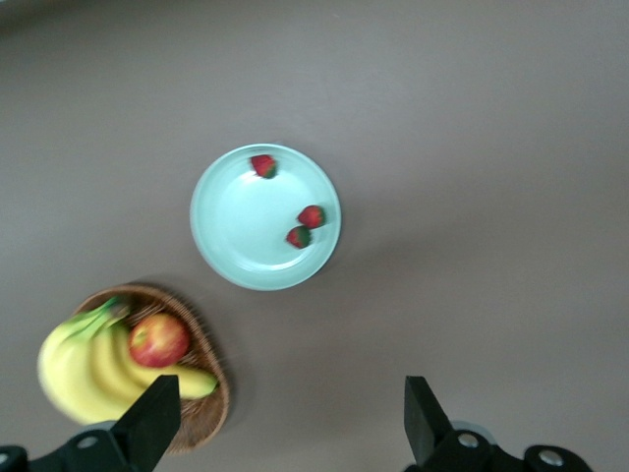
[INFO] measured depth of the point at (x=275, y=87): 49 centimeters
[INFO] measured depth of the point at (x=5, y=247): 55 centimeters
[INFO] closer one (the point at (x=357, y=385), the point at (x=202, y=72)): the point at (x=202, y=72)
[INFO] line length the point at (x=204, y=394) to the point at (x=255, y=283): 18 centimeters
[INFO] sensor-to-point at (x=255, y=283) distance: 53 centimeters
[INFO] distance from the point at (x=275, y=87) to the point at (x=357, y=385): 45 centimeters
[INFO] the point at (x=204, y=394) depth value: 55 centimeters
